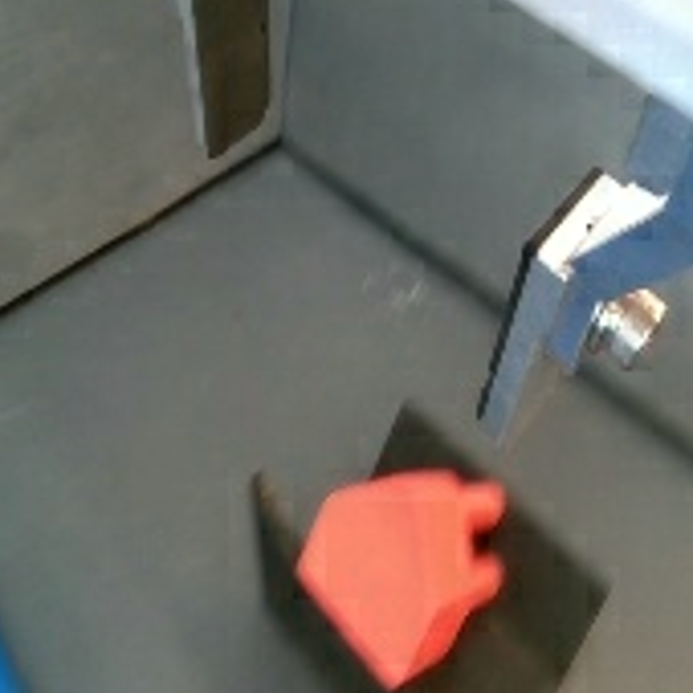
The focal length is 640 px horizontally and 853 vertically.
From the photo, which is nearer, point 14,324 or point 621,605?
point 621,605

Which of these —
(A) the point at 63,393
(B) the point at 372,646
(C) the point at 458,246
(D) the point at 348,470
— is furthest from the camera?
(C) the point at 458,246

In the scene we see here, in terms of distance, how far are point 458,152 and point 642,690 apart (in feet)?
0.941

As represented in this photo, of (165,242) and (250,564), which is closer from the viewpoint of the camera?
(250,564)

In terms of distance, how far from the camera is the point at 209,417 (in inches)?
15.04

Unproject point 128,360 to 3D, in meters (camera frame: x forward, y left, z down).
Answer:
(0.407, 0.141, 0.007)

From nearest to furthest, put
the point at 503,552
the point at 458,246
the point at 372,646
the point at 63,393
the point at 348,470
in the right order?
1. the point at 372,646
2. the point at 503,552
3. the point at 348,470
4. the point at 63,393
5. the point at 458,246

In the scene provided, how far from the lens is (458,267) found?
45.5 cm

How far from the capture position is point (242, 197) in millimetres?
516

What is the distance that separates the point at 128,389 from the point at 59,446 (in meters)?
0.049

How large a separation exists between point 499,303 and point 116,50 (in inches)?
12.40

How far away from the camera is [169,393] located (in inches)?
15.42

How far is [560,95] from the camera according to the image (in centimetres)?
43.5

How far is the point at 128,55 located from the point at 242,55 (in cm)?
38.1

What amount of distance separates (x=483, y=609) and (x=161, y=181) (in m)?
0.337

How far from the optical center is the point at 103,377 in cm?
39.9

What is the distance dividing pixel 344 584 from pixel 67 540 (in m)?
0.176

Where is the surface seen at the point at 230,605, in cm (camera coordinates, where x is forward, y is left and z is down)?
(31.2, 5.8, 9.7)

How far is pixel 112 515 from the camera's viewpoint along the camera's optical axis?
33.9 centimetres

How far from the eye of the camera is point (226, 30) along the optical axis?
142mm

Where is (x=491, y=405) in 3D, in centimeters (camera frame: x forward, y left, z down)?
(12.8, -2.8, 0.9)

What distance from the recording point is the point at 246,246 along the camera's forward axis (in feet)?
1.575

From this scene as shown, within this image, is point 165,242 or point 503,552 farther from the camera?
point 165,242
